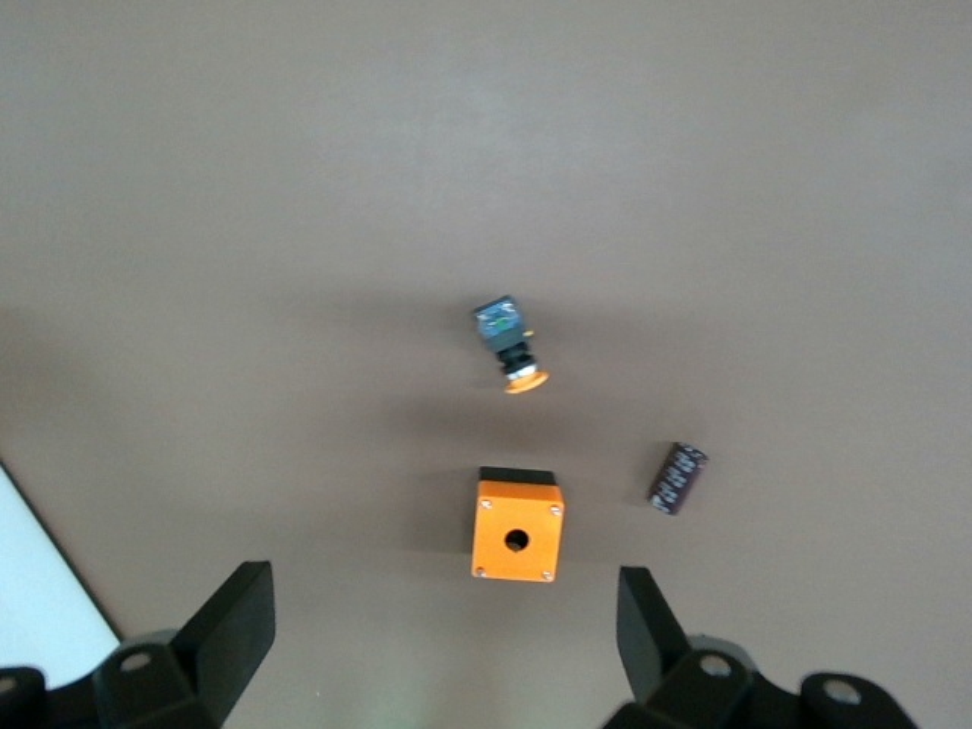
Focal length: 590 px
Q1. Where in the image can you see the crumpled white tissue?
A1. Not in this picture

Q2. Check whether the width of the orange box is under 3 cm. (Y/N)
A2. N

